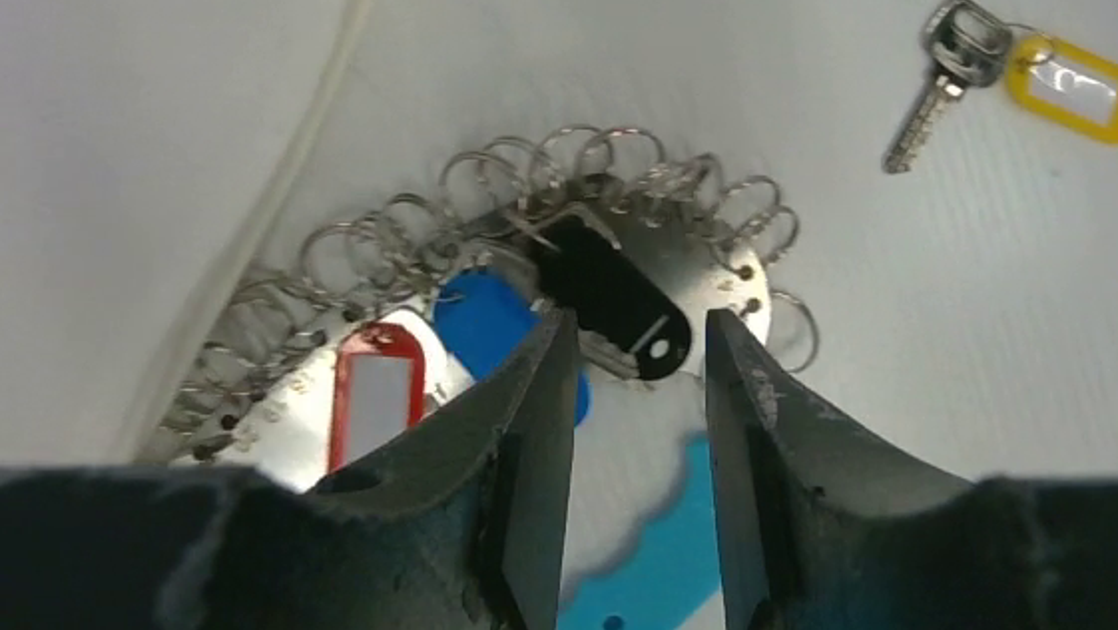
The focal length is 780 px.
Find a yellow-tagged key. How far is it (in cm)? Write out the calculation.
Location: (1083, 92)
Edge pixels: (1064, 124), (1093, 56)
Size in pixels = √((1093 − 1064)² + (124 − 56)²) = 74 px
True size ≈ 2.1 cm
Distance from the camera = focal length × true size / size in pixels = 780 × 2.1 / 74 = 22.1 cm
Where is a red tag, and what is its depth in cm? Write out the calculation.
Location: (379, 393)
Edge pixels: (333, 397), (427, 397)
Size in pixels = 427 − 333 = 94 px
True size ≈ 2.3 cm
Distance from the camera = focal length × true size / size in pixels = 780 × 2.3 / 94 = 19.1 cm
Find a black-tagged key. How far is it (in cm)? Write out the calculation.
Location: (590, 278)
Edge pixels: (540, 235), (681, 361)
Size in pixels = √((681 − 540)² + (361 − 235)²) = 189 px
True size ≈ 4.9 cm
Distance from the camera = focal length × true size / size in pixels = 780 × 4.9 / 189 = 20.2 cm
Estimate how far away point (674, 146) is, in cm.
20.4
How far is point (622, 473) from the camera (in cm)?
20.7
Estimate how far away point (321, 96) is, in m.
0.184
